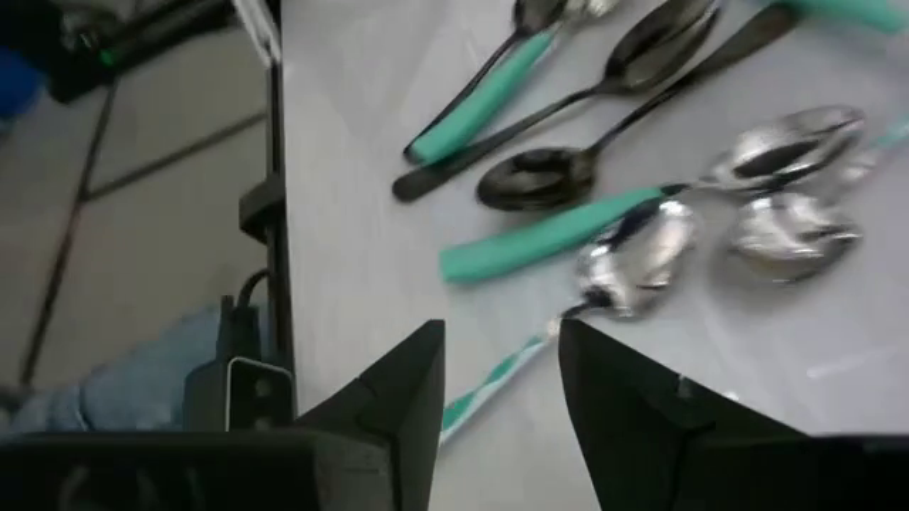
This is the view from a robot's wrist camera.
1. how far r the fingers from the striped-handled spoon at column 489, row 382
Estimated at 10.3cm.
